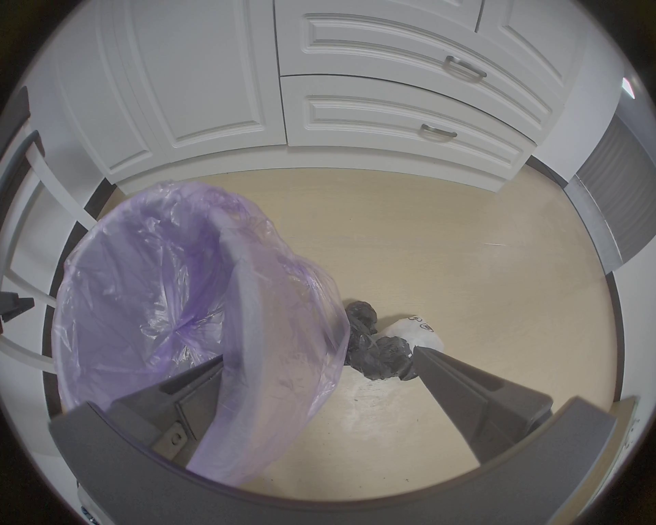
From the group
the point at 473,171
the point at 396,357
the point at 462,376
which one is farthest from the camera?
the point at 473,171

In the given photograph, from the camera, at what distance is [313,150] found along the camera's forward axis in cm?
44.6

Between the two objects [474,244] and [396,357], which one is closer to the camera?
[396,357]

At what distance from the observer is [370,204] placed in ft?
1.448

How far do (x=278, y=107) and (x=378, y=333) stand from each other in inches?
20.56

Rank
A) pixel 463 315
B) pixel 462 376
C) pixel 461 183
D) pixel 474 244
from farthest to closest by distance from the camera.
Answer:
1. pixel 461 183
2. pixel 474 244
3. pixel 463 315
4. pixel 462 376

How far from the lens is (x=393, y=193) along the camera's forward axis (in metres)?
0.464

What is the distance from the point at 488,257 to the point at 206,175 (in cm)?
91.0

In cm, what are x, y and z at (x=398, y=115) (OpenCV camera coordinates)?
(17.4, -36.0, 33.8)

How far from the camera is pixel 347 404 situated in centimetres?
24.8

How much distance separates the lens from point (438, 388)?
0.063 meters

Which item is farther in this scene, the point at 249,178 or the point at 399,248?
the point at 249,178

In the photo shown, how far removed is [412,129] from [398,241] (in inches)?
11.98

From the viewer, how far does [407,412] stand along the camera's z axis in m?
0.237

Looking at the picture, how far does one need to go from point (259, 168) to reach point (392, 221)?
0.430 meters

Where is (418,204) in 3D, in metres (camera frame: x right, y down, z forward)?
(0.255, -0.163, 0.450)

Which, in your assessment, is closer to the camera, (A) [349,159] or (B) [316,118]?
(B) [316,118]

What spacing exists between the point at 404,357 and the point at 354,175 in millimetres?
480

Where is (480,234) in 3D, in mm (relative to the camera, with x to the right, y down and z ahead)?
(448, -81, 416)

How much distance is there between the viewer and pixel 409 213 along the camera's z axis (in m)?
0.433

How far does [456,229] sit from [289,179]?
493 mm

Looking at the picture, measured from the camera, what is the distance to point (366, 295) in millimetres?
336

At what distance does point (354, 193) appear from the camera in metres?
0.457
